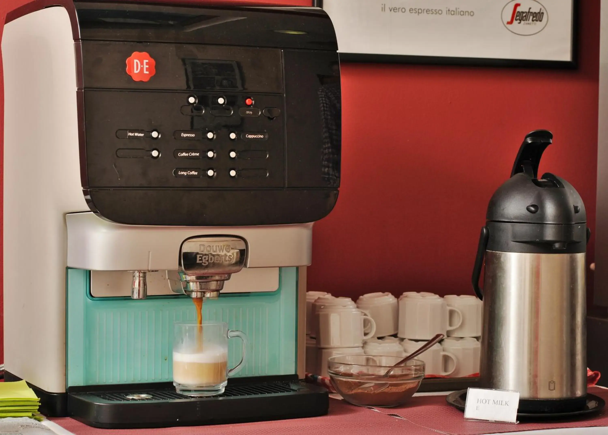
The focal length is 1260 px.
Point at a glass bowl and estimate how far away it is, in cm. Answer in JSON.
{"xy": [372, 379], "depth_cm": 171.8}
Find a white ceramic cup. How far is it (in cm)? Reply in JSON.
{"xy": [425, 316], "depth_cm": 194.7}
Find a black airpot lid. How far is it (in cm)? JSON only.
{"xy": [535, 191], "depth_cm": 169.0}
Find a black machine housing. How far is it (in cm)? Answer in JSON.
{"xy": [216, 118], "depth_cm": 158.2}
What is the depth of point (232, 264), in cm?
161.7
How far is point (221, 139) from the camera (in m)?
1.58
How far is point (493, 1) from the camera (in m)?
2.16
